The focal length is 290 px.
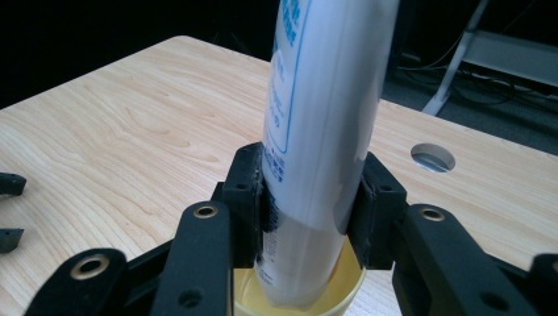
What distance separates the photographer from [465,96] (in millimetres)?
1624

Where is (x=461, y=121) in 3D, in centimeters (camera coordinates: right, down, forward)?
(94.7, -18.6, 147.2)

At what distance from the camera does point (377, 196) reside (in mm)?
75

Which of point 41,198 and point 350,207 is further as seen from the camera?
point 41,198

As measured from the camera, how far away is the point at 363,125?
0.068 meters

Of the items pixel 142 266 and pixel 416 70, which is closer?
pixel 142 266

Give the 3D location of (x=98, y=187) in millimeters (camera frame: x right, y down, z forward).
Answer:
(-198, 33, 312)

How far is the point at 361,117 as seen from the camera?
6.6cm

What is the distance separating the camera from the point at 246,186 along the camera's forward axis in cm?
7.7

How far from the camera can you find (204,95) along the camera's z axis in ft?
1.443

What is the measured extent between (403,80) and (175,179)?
1.731 meters

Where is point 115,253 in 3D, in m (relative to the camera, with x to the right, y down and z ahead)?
(-0.035, 0.021, 0.061)

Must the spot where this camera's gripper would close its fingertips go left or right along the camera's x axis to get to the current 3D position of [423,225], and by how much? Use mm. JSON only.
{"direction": "right", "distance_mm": 25}

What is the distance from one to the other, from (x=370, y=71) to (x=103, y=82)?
1.724ft

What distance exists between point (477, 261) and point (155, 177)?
319 mm

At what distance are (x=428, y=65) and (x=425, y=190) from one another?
5.502 feet

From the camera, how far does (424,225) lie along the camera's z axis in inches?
2.63

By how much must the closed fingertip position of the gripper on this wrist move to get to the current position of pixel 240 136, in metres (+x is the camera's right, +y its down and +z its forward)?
(-0.058, -0.034, 0.258)

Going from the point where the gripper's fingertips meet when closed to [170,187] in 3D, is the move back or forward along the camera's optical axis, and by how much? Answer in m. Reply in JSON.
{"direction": "forward", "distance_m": 0.198}

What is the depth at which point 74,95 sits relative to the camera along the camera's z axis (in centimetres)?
44.5

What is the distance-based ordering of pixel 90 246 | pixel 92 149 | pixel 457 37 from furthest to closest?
pixel 457 37 > pixel 92 149 > pixel 90 246

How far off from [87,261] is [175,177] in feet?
0.896

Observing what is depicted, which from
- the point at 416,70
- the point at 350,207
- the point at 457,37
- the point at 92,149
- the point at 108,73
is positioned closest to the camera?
the point at 350,207

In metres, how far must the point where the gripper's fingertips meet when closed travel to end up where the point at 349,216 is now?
0.032

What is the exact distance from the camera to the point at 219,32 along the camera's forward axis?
62.00 inches
